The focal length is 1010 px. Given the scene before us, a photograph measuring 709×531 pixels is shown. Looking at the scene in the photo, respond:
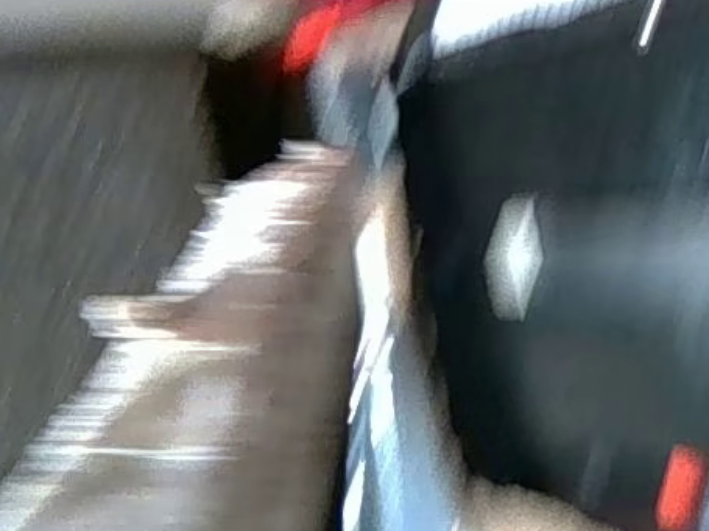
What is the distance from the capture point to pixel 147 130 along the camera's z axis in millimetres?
710

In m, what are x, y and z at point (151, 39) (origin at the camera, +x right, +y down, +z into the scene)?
(-0.127, -0.147, 0.697)

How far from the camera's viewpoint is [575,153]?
1.036 feet

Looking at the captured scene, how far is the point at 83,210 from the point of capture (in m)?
0.69

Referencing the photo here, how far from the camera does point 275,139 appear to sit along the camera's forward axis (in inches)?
30.43

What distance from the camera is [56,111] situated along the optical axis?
2.250 feet

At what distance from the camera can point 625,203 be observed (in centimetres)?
30.0

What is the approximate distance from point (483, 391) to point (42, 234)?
0.37 meters

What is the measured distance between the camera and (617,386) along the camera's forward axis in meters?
0.33

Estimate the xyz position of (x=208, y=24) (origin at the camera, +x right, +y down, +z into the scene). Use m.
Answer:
(-0.093, -0.161, 0.704)

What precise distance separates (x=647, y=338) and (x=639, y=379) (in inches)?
0.64

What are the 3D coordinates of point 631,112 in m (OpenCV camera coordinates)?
(0.083, -0.046, 0.292)

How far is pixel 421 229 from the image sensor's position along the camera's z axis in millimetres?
407

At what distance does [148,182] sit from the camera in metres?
0.71
